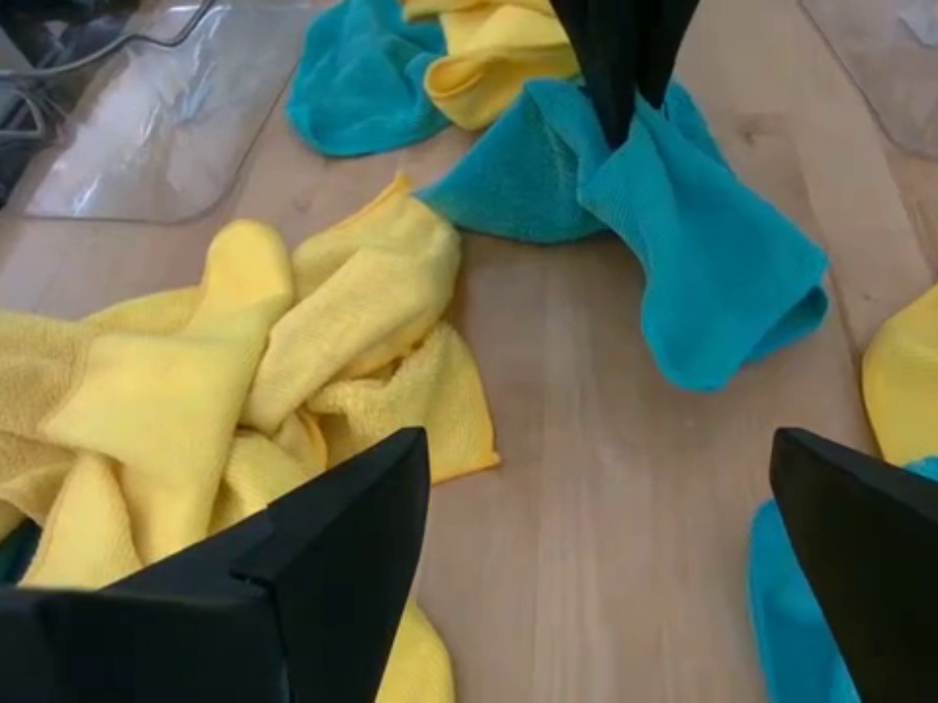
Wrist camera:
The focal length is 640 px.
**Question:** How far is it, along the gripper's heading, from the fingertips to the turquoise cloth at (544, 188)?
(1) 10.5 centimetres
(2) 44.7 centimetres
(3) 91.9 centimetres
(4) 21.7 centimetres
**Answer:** 4

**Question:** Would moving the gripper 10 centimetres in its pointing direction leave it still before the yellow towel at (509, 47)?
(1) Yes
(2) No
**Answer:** 1

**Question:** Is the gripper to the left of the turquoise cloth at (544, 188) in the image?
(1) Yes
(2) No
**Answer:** 2

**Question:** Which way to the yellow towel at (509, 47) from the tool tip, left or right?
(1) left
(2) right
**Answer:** 1

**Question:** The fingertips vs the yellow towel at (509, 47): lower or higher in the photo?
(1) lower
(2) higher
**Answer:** 1

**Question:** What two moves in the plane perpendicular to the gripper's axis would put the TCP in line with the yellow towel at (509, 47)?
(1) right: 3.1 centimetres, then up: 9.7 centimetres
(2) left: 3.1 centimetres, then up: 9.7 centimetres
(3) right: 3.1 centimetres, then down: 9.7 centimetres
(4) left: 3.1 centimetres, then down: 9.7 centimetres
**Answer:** 2

